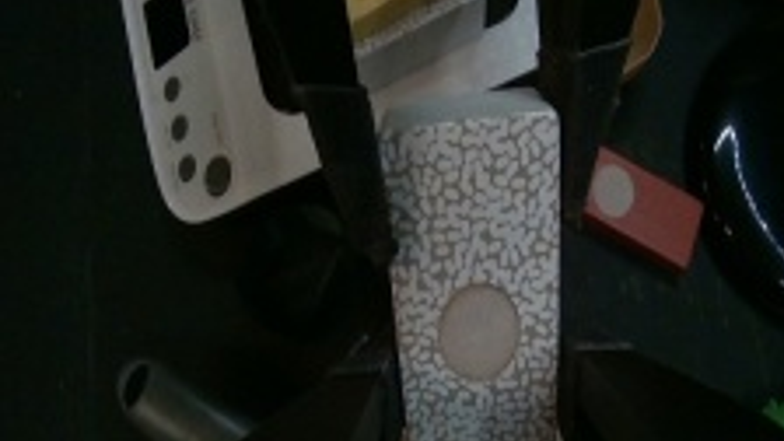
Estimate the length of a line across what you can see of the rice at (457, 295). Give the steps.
True size ≈ 3.6 cm
Edges: (393, 295), (558, 295)
Size in the image = 558 − 393 = 165 px
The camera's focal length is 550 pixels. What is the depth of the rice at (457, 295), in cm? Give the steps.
Depth = focal length × true size / size in the image = 550 × 3.6 / 165 = 12.0 cm
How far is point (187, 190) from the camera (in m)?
0.225
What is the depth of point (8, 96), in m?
0.266
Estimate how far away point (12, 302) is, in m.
0.242
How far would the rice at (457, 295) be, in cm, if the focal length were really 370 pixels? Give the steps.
Depth = focal length × true size / size in the image = 370 × 3.6 / 165 = 8.1 cm
